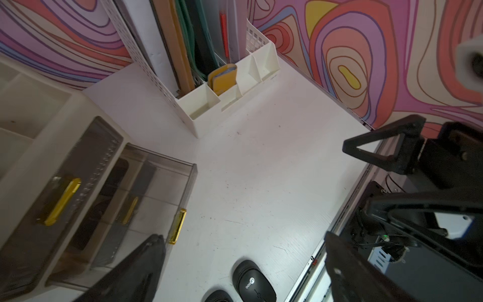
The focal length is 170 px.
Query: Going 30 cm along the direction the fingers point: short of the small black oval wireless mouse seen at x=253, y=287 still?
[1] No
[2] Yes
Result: 1
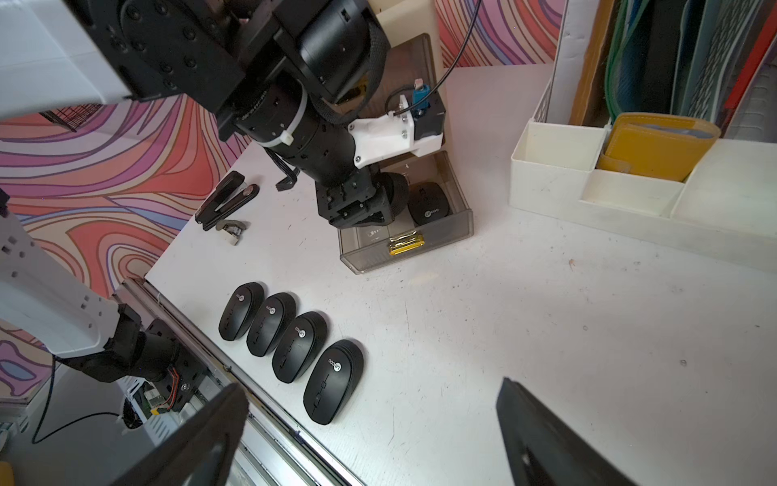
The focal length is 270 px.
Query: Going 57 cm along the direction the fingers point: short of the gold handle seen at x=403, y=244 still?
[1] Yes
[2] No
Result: 2
